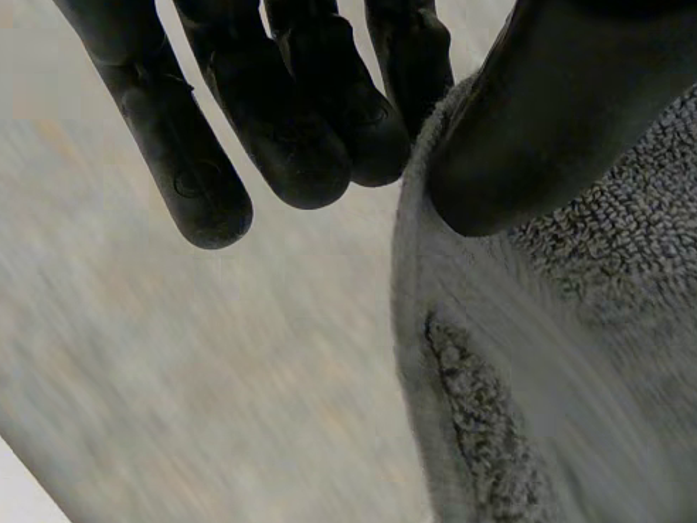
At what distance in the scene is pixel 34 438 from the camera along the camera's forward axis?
0.580 meters

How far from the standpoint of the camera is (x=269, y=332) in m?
0.615

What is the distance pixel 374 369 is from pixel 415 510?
16.0 centimetres

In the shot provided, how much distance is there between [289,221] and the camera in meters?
0.627

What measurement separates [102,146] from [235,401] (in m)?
0.312

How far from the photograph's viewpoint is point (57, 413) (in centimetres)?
58.6

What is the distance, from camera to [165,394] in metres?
0.599

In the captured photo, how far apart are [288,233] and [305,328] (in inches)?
4.21

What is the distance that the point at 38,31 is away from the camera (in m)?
0.612

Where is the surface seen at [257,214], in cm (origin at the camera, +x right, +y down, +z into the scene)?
(-10.1, -5.3, 62.4)

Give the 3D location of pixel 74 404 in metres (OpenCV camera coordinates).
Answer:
(-0.280, 0.146, 0.588)

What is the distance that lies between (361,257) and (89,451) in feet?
1.133

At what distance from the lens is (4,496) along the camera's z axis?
0.531 meters

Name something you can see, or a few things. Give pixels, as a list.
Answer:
- towel [659,360]

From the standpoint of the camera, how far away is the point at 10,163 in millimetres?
601
